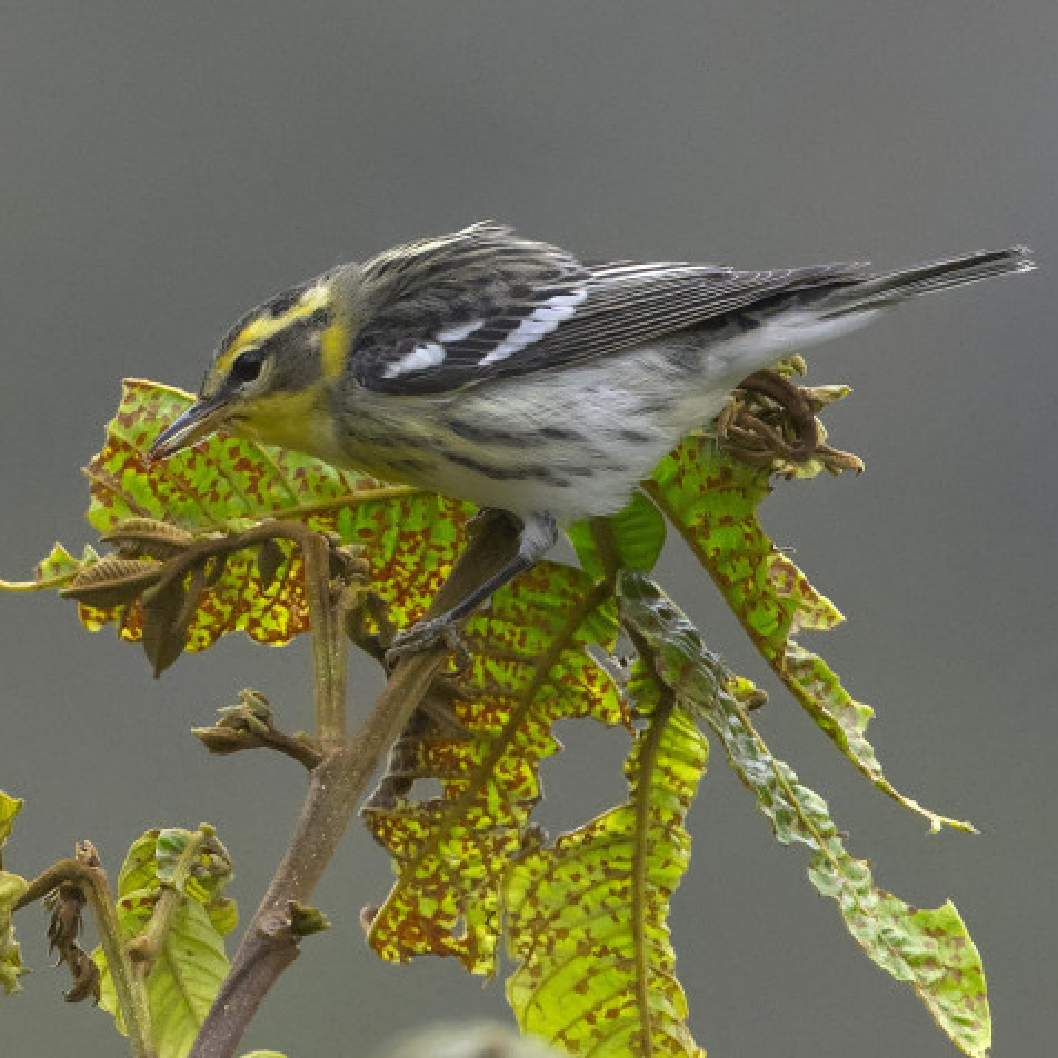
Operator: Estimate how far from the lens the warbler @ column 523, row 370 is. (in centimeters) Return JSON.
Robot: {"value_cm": 41.5}
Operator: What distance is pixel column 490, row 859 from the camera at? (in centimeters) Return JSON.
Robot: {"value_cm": 29.9}
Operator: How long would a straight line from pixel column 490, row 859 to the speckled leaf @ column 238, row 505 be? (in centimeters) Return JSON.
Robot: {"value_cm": 5.1}
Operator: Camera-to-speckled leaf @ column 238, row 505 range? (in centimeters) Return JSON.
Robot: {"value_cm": 31.6}
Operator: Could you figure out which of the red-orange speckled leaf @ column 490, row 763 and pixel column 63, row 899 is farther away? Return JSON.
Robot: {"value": "red-orange speckled leaf @ column 490, row 763"}
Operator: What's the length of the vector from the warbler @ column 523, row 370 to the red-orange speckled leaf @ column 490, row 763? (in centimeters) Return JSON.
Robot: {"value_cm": 12.7}
